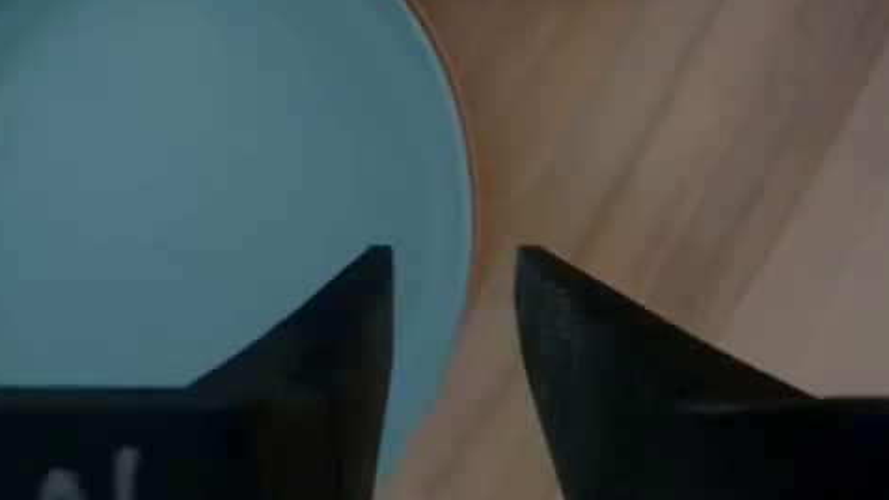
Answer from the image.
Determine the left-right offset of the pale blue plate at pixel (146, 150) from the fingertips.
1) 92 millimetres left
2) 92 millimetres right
1
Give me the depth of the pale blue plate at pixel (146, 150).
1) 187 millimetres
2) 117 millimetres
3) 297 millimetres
1
